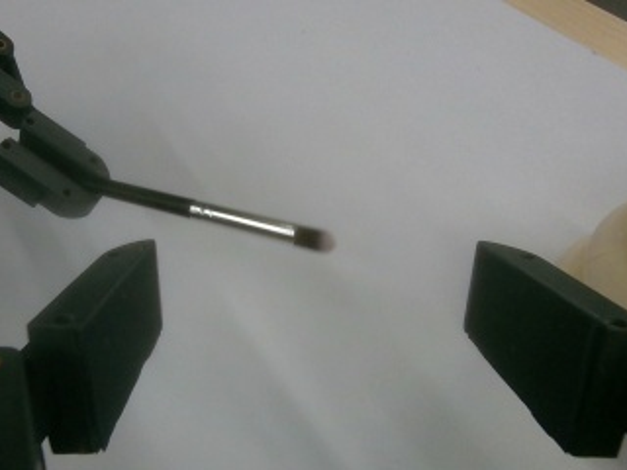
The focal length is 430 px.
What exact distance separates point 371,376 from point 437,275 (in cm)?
7.0

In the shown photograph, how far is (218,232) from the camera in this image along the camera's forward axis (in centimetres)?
24.7

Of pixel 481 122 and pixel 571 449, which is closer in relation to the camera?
pixel 571 449

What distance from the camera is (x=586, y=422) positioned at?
0.075 meters

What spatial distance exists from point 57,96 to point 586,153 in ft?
1.208

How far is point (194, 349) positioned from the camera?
0.695ft

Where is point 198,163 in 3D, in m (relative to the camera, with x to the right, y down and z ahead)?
(-0.075, -0.047, 0.271)

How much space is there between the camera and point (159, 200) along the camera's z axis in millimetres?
170

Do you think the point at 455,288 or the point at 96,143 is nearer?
the point at 455,288

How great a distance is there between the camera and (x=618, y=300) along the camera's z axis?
0.182m

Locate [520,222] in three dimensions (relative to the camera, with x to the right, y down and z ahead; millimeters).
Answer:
(122, -8, 266)

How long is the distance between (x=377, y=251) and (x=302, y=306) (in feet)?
0.179

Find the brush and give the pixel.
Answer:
(241, 220)

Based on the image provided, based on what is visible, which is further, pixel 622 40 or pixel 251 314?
pixel 622 40

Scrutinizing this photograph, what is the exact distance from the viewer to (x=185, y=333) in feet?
0.707

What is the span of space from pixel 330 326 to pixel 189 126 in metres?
0.167

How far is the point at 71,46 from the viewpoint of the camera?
31.9 cm

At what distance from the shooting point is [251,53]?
1.078 feet
